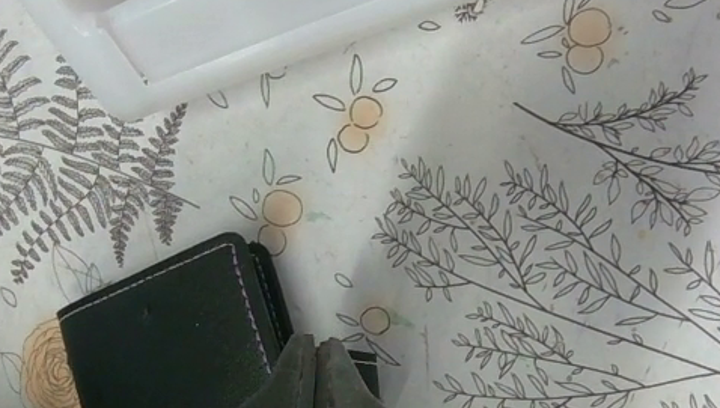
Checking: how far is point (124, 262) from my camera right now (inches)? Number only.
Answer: 8.2
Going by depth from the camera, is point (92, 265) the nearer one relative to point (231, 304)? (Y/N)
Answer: N
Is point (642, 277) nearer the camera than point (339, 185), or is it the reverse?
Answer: point (642, 277)
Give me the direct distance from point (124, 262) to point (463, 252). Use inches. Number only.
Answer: 4.3
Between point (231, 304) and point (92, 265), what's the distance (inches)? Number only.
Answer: 2.6
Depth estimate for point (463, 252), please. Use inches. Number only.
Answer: 6.9
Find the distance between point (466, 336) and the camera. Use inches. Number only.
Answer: 6.9
